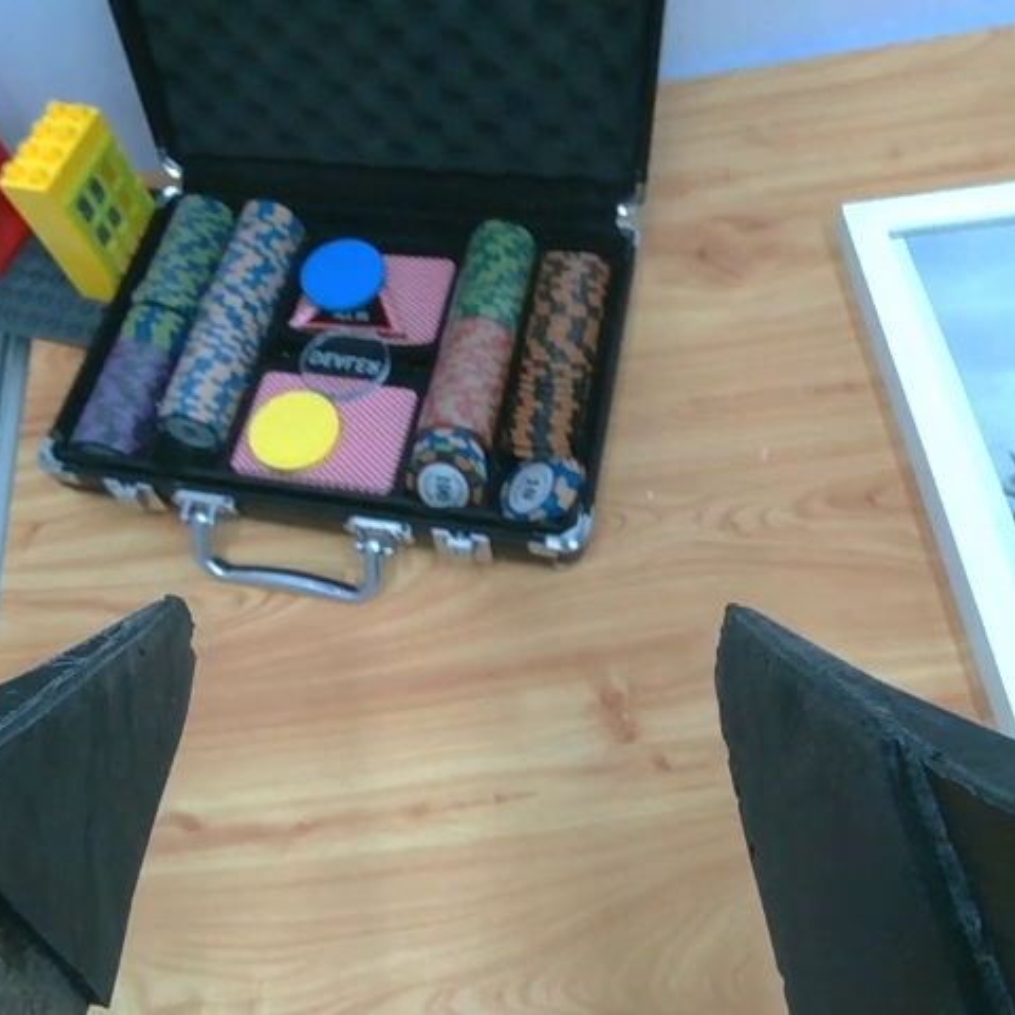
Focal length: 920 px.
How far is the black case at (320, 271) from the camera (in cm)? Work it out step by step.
Real span ≈ 29.6 cm
Opposite edges: (141, 244), (626, 319)
Span in the image = √((626 - 141)² + (319 - 244)²) = 491 px
Distance from the camera = focal length × real span / span in the image = 920 × 29.6 / 491 = 55.5 cm
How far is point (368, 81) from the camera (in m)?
0.509
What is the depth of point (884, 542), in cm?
45.4
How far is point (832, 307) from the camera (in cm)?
52.0
